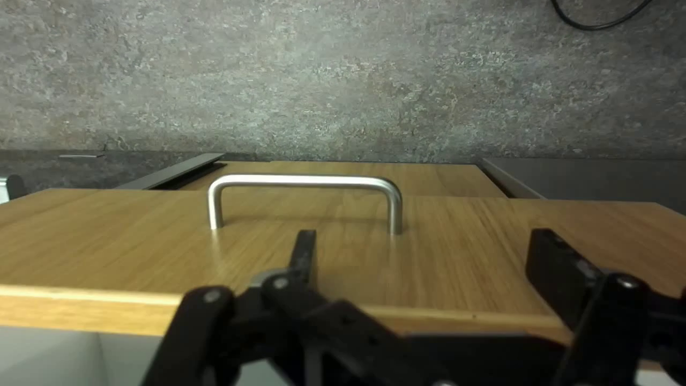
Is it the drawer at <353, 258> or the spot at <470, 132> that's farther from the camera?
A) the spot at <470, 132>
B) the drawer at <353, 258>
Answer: A
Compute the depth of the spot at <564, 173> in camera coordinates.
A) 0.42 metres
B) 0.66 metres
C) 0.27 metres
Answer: B
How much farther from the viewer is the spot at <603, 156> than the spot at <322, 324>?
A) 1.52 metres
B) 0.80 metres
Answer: B
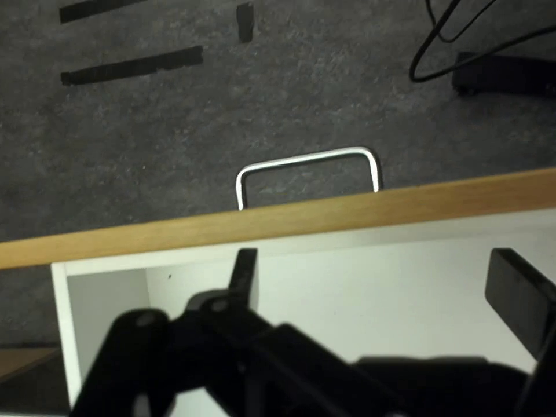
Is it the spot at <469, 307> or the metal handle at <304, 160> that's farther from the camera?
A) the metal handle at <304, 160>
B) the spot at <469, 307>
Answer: A
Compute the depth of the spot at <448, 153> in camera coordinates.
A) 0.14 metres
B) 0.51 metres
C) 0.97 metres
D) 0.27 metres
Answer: C
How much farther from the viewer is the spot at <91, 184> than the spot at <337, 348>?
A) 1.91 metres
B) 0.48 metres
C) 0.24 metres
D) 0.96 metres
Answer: D
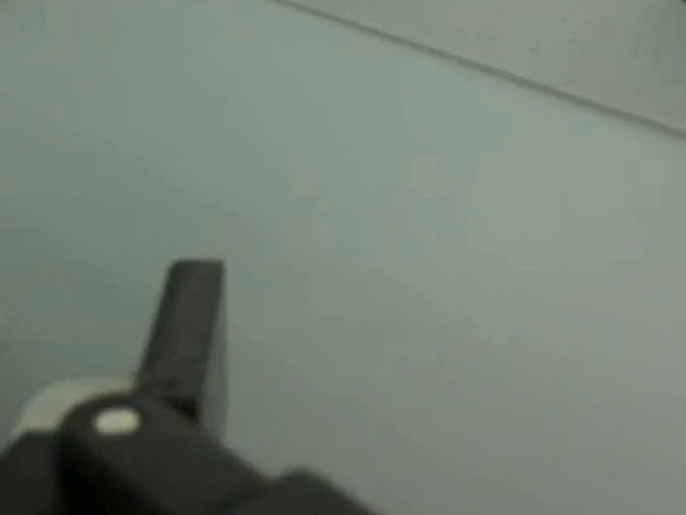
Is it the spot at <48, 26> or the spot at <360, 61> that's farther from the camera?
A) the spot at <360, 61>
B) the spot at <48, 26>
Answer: B
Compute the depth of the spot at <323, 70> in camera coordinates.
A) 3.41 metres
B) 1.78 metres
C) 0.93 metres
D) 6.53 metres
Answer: C
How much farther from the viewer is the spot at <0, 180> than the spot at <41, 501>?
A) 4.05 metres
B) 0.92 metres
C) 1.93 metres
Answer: B
